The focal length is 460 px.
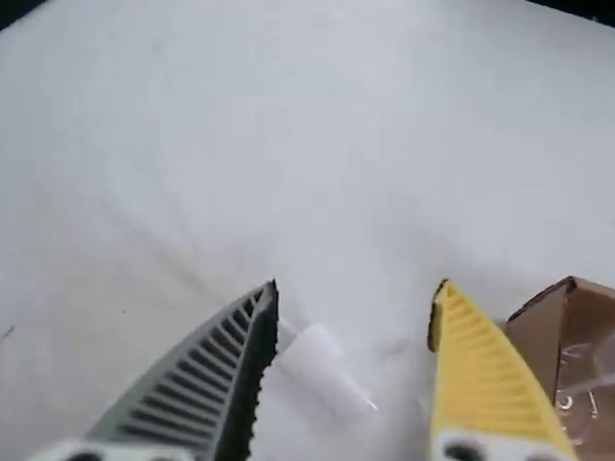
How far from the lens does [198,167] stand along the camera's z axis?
0.848ft

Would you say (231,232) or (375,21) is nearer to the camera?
(231,232)

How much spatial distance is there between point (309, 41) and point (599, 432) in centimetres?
28.6

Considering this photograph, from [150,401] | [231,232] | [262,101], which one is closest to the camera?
[150,401]

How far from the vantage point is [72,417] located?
0.183m

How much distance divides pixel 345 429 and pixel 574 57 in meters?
0.320

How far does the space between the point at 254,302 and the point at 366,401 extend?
99 millimetres

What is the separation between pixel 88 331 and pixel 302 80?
0.654 ft

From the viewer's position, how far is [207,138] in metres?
0.271

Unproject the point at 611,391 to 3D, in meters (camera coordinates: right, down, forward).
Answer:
(0.135, 0.072, 0.205)

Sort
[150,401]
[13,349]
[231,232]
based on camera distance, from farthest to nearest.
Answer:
1. [231,232]
2. [13,349]
3. [150,401]

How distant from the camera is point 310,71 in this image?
31.3cm

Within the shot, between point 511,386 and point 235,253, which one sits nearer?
point 511,386

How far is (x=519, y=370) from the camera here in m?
0.095

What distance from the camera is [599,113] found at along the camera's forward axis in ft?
1.028

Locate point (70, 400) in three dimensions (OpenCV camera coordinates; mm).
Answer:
(-95, 68, 187)

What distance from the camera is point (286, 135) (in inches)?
10.95

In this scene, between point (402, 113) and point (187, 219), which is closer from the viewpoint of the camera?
point (187, 219)

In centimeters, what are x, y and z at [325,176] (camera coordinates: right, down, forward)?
(1.0, -3.1, 26.3)

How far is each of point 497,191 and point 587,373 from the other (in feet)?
0.355

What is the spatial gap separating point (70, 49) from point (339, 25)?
0.186 meters

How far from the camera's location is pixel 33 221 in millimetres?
230

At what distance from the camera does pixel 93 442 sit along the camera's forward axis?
7.8cm
